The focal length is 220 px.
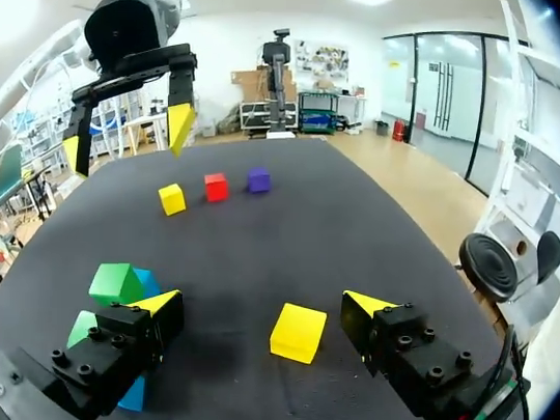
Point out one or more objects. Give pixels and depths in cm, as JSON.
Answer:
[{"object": "yellow cube", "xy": [299, 332], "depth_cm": 12.4}]

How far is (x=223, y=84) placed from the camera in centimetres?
358.6

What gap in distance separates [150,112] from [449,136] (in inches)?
171.01

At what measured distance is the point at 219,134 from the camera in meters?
3.854

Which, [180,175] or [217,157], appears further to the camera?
[217,157]

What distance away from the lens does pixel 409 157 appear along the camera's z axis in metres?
3.010

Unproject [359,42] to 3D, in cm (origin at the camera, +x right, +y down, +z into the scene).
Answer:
(173.8, -360.2, 343.8)

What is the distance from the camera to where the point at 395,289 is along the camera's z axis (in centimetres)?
18.0

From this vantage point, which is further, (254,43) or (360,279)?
(254,43)

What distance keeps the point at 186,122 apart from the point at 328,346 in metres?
0.202

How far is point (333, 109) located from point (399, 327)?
178.91 inches

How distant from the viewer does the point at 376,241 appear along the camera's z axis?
24.2cm

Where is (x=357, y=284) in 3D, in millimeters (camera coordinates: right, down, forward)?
(73, 70, 190)

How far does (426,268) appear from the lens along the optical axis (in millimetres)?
199

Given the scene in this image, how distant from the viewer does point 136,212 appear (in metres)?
0.290

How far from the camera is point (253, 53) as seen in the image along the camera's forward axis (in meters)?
3.360

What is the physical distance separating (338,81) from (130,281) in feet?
16.183

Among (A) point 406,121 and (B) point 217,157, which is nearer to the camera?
(B) point 217,157
